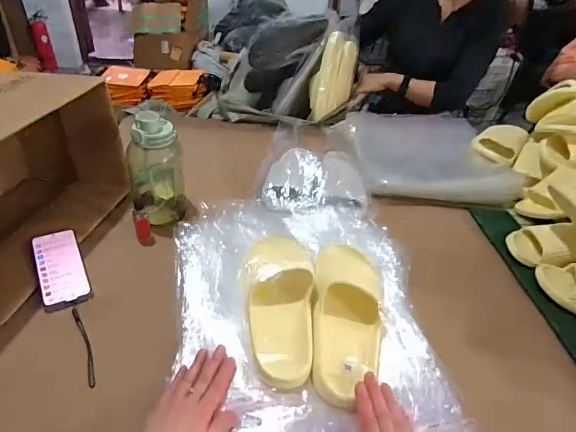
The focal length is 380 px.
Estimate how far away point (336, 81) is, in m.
1.216
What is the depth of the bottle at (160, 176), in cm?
75.2
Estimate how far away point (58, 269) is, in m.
0.667
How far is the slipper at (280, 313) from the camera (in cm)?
57.2
